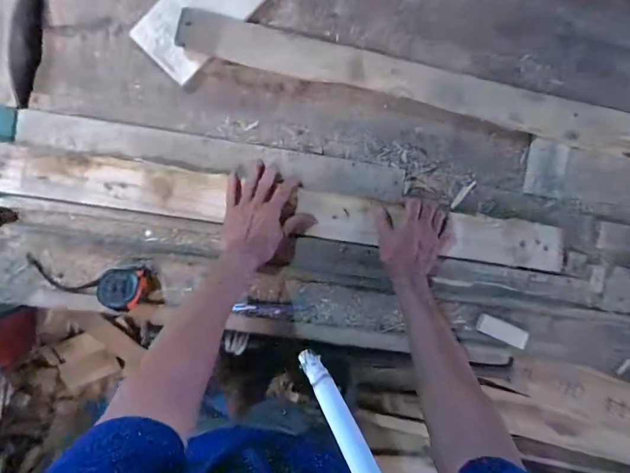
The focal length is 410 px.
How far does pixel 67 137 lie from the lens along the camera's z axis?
0.664 metres

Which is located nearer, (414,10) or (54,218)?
(54,218)

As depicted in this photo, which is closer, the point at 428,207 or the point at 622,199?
the point at 428,207

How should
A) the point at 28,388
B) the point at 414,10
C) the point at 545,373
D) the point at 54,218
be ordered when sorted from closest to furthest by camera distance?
the point at 54,218 → the point at 414,10 → the point at 545,373 → the point at 28,388

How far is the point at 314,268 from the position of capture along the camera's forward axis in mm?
684

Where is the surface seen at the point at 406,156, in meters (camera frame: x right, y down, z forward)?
(0.163, -0.143, 0.730)

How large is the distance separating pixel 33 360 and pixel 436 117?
4.224 ft

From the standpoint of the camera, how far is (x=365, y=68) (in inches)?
27.48

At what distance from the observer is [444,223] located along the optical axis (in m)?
0.677

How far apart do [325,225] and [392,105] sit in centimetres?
24.0

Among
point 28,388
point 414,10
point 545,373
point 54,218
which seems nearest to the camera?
point 54,218

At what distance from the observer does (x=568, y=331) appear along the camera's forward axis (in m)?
0.765

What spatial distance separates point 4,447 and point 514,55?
1544 mm

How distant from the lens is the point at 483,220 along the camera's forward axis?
71.6 centimetres

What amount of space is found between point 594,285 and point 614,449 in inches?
17.49

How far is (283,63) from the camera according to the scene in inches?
27.52

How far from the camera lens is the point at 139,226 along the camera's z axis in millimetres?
655

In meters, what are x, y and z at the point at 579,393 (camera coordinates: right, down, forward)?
(0.567, 0.337, 0.879)

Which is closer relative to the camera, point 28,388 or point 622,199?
point 622,199

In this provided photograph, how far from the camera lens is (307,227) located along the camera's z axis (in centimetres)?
68.1

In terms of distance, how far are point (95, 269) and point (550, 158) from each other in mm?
802

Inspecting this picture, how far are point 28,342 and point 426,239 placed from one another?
1199 millimetres

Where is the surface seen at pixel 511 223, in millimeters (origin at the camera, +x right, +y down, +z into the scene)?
(343, -22, 715)
